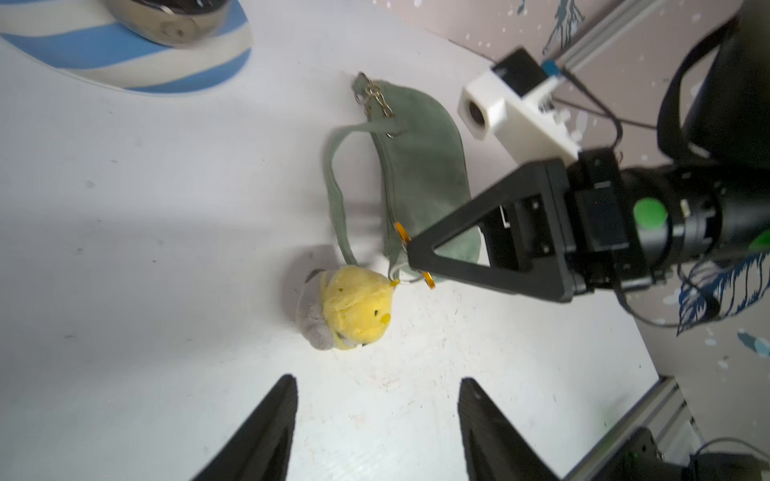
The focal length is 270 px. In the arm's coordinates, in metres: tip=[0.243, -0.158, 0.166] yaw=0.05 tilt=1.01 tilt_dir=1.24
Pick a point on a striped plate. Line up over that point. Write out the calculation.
Striped plate: at (70, 34)
Going straight down, the gripper lands at: (282, 377)
Error right in the image ~ -0.202 m
Error up in the image ~ 0.237 m
Image right, in the arm's axes = (cos(yaw), sin(yaw)) = (cos(0.05), sin(0.05)) = (0.999, 0.050)
Image up, in the arm's axes = (-sin(yaw), cos(yaw)) = (-0.050, 0.999)
Move = error right * image right + error up * image up = -0.202 * (0.999, 0.050) + 0.237 * (-0.050, 0.999) = (-0.214, 0.227) m
Target = tip + move = (0.243, -0.158) + (-0.214, 0.227) = (0.029, 0.069) m
Length of the move = sqrt((-0.214)**2 + 0.227**2) = 0.312 m
Lined up before the move (within 0.02 m)? 0.312 >= 0.02, so no
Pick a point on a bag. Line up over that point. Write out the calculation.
Bag: at (410, 126)
Going straight down, the gripper lands at: (282, 377)
Error right in the image ~ 0.128 m
Error up in the image ~ 0.297 m
Image right, in the arm's axes = (cos(yaw), sin(yaw)) = (cos(0.05), sin(0.05)) = (0.999, 0.050)
Image up, in the arm's axes = (-sin(yaw), cos(yaw)) = (-0.050, 0.999)
Move = error right * image right + error up * image up = 0.128 * (0.999, 0.050) + 0.297 * (-0.050, 0.999) = (0.113, 0.303) m
Target = tip + move = (0.243, -0.158) + (0.113, 0.303) = (0.356, 0.145) m
Length of the move = sqrt(0.113**2 + 0.303**2) = 0.323 m
Lined up before the move (within 0.02 m)? 0.323 >= 0.02, so no
